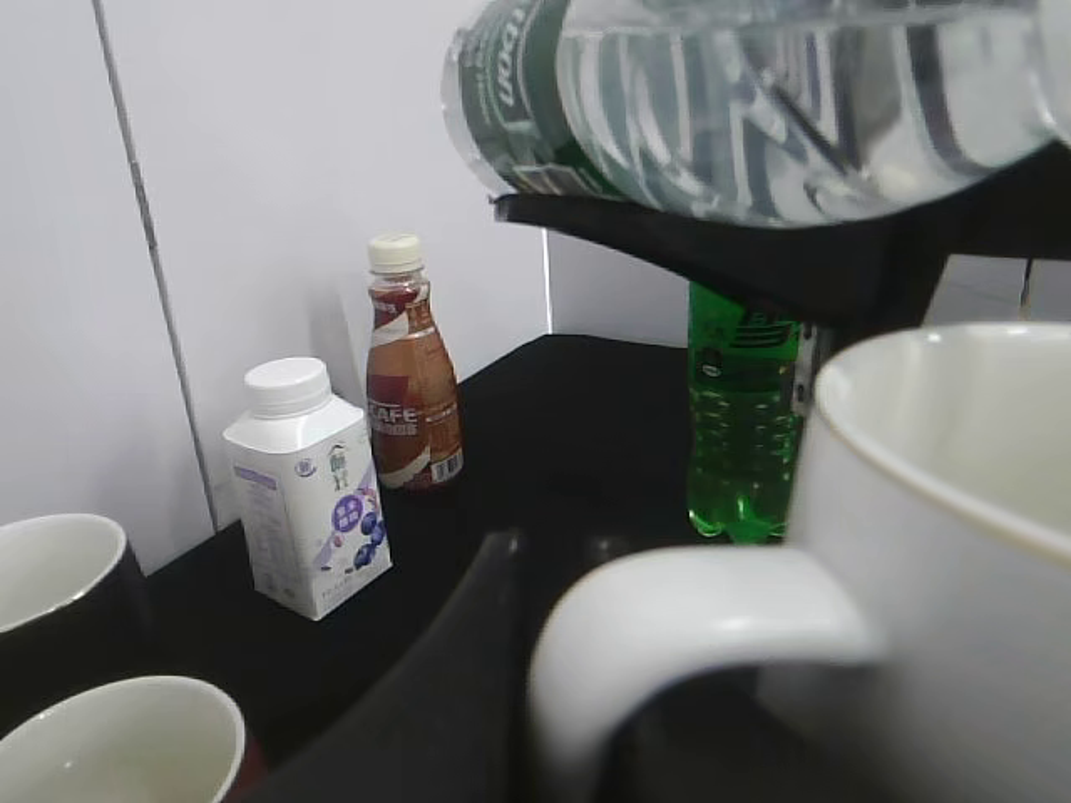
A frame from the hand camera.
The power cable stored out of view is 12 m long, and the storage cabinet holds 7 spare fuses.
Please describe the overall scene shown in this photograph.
Several drink containers and light-lined cups stand on a black surface in front of pale wall panels. A clear bottle with a green label is held sideways at the upper right, above a large white mug in the foreground. Farther back are a white carton with a screw cap, a brown bottle with a pale cap, and a green bottle of liquid.
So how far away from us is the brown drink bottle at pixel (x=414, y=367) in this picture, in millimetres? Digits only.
509
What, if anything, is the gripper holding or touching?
A clear plastic bottle with a green label
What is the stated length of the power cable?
The power cable is stated to be 12 m long.
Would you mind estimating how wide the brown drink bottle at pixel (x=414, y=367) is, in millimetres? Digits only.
52
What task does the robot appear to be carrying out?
Apparently pouring water into a cup
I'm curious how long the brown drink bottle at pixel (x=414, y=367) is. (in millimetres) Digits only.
160
